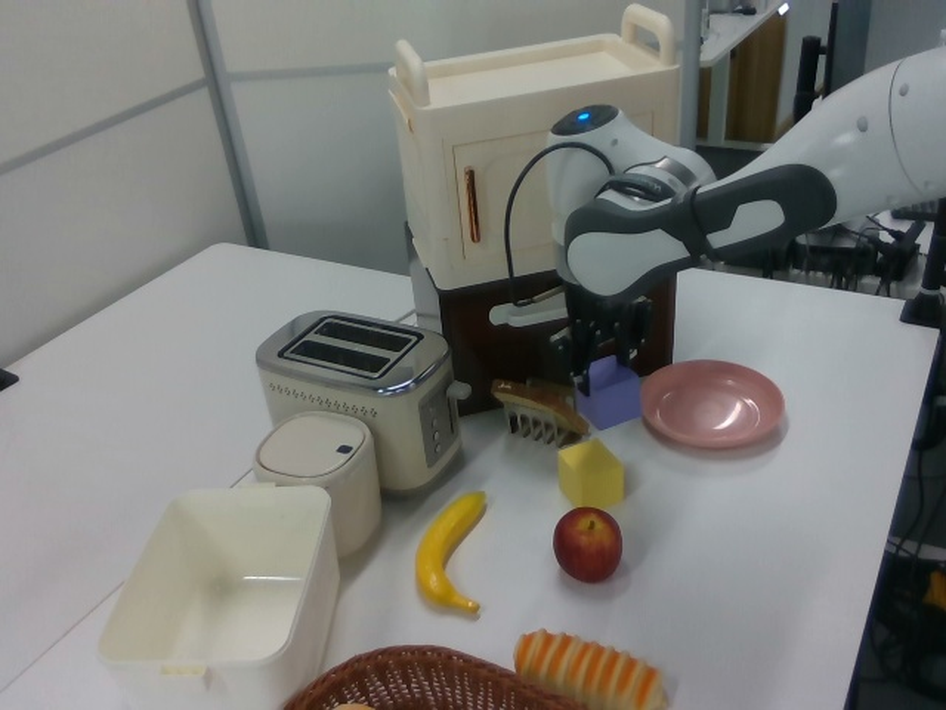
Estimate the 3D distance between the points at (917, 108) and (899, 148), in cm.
3.0
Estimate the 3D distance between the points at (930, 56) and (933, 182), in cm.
9.0
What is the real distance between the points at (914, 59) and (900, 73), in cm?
1.5
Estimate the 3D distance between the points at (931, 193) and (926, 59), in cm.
9.6
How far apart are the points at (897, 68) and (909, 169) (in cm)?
7.6
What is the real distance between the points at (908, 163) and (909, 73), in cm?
6.5
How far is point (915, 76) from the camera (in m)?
0.65
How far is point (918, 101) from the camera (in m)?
0.64
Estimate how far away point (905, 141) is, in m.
0.65
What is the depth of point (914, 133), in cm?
64.6
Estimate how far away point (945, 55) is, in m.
0.64
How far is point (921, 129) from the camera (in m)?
0.64
